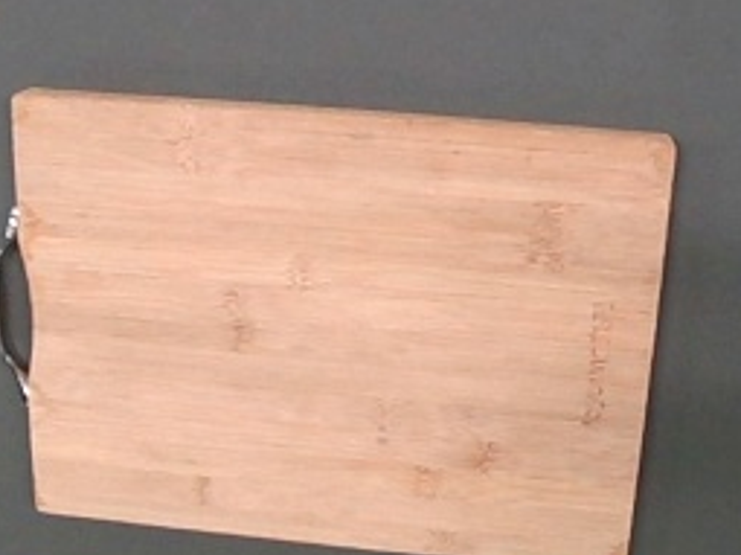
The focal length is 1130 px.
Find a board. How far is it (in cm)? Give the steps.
Location: (338, 329)
Endpoints: (31, 304), (653, 355)
Size in pixels = sqrt((653 - 31)**2 + (355 - 304)**2) = 624 px
True size ~ 32.6 cm
Depth = focal length * true size / size in pixels = 1130 * 32.6 / 624 = 59.0 cm
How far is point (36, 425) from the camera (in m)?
0.62
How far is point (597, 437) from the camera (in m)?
0.58
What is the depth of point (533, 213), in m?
0.55
